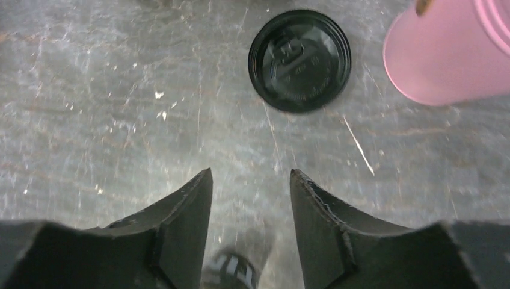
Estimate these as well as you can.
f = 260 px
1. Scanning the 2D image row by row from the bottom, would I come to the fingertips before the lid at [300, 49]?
yes
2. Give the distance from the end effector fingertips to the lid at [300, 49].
14.9 cm
